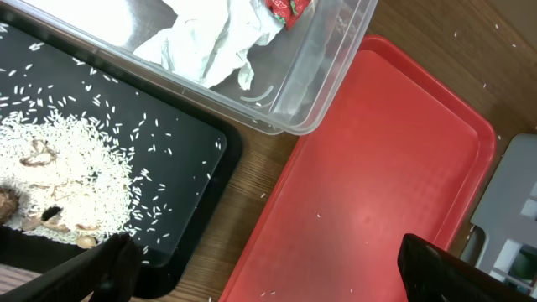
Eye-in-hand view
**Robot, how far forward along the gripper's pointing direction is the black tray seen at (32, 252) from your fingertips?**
about 4.4in

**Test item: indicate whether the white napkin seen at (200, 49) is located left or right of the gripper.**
left

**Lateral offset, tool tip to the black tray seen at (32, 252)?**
8.6in to the left

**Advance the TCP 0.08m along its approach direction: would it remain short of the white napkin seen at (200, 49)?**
yes

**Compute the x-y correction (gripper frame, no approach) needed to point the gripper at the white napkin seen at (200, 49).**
2.4in to the left; 1.9in up

